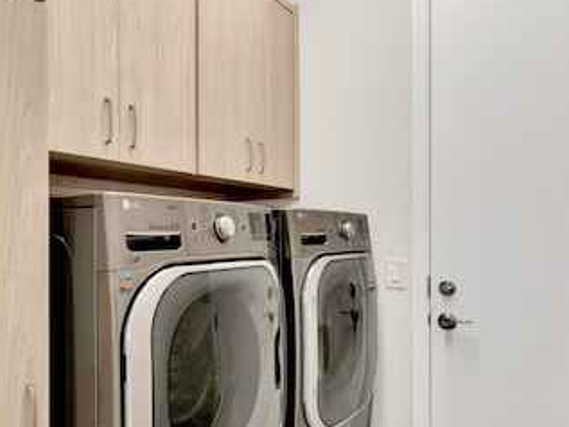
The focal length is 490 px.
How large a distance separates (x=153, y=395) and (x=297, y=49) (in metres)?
1.83

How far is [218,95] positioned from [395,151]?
79 cm

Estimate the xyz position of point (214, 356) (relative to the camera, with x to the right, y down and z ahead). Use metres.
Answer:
(-0.19, 0.38, 1.29)

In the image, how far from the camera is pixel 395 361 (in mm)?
2170

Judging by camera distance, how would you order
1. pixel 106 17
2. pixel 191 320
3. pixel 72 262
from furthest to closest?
1. pixel 106 17
2. pixel 191 320
3. pixel 72 262

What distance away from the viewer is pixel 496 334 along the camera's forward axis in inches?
79.2

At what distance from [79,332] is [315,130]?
5.34 ft

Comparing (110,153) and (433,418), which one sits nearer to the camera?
(110,153)

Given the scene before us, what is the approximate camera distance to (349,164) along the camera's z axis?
7.50ft

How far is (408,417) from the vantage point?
214 centimetres

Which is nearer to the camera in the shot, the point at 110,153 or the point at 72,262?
the point at 72,262

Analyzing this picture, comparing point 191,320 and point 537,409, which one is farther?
point 537,409

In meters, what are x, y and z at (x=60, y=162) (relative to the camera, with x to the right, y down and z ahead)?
(-0.75, -0.17, 1.53)

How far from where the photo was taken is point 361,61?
228cm

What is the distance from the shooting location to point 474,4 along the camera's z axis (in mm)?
2107

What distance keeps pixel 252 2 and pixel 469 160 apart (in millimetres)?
1059

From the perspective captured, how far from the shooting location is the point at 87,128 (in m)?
1.35

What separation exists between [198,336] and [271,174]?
110cm

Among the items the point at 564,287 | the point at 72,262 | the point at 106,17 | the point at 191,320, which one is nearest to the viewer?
the point at 72,262

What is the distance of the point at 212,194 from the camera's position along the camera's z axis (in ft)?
7.78

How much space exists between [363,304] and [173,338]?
1056 millimetres

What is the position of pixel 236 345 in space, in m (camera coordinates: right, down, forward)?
(-0.14, 0.37, 1.38)

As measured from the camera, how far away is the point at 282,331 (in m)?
1.53
